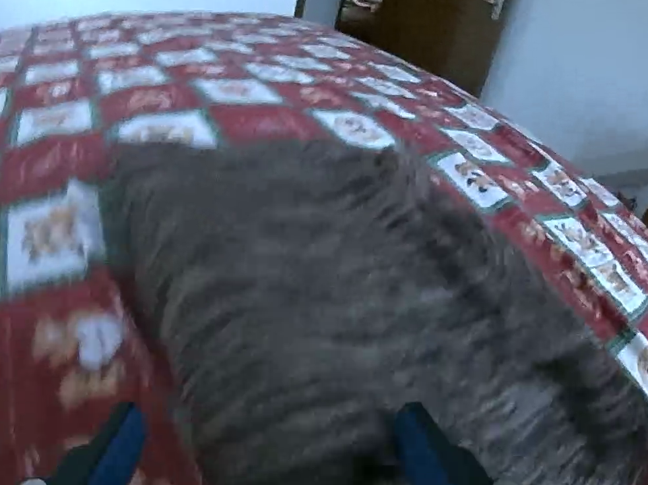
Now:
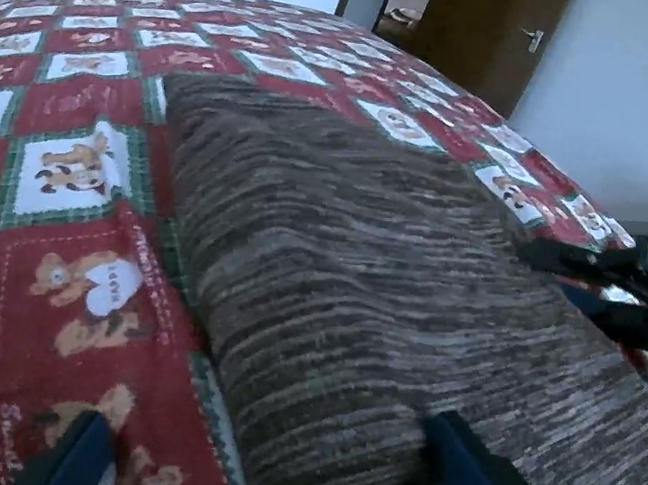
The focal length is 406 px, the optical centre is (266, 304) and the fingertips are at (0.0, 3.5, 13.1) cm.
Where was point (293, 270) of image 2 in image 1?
[237, 307]
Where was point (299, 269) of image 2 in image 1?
[242, 306]
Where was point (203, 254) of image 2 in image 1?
[162, 306]
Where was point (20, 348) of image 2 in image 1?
[31, 403]
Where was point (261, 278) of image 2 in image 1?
[209, 318]
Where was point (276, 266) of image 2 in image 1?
[221, 306]
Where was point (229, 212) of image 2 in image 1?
[177, 267]
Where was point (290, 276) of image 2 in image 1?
[233, 312]
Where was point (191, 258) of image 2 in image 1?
[154, 310]
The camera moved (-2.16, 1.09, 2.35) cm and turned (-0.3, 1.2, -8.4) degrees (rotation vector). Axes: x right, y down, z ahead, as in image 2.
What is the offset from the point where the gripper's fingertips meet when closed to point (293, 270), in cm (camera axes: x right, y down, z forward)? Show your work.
Match in image 1: (237, 307)
Lens distortion: small
With the camera's turn undone = (237, 307) rotated by (0.3, -1.2, 8.4) degrees = (228, 300)
Disparity in x = 228 - 293 = -65 px
Pixels from centre = 228 - 266 = -38 px
Depth = (focal length * move right - pixels from centre * move ahead) / disparity = (406 * (-2.16) - (-38) * 2.35) / (-65) = (-876.96 - (-89.3)) / (-65) = -787.66 / (-65) = 12.1 cm
Right of the camera = (x - centre x) * depth / focal length = (293 - 266) * 12.1 / 406 = 0.8 cm
Down from the camera = (y - centre y) * depth / focal length = (270 - 304) * 12.1 / 406 = -1.0 cm
Offset = (right, down, depth) - fingertips = (0.8, -1.0, 12.1) - (0.0, 3.5, 13.1) = (0.8, -4.5, -1.0) cm
Between the fingers? no
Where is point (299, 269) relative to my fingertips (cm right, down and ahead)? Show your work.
Match in image 1: (242, 306)
Lens distortion: small
With the camera's turn undone = (242, 306) rotated by (0.3, -1.2, 8.4) degrees = (234, 300)
Disparity in x = 234 - 299 = -65 px
Pixels from centre = 234 - 266 = -32 px
Depth = (focal length * move right - pixels from centre * move ahead) / disparity = (406 * (-2.16) - (-32) * 2.35) / (-65) = (-876.96 - (-75.2)) / (-65) = -801.76 / (-65) = 12.3 cm
Right of the camera = (x - centre x) * depth / focal length = (299 - 266) * 12.3 / 406 = 1.0 cm
Down from the camera = (y - centre y) * depth / focal length = (269 - 304) * 12.3 / 406 = -1.1 cm
Offset = (right, down, depth) - fingertips = (1.0, -1.1, 12.3) - (0.0, 3.5, 13.1) = (1.0, -4.6, -0.8) cm
Between the fingers? no
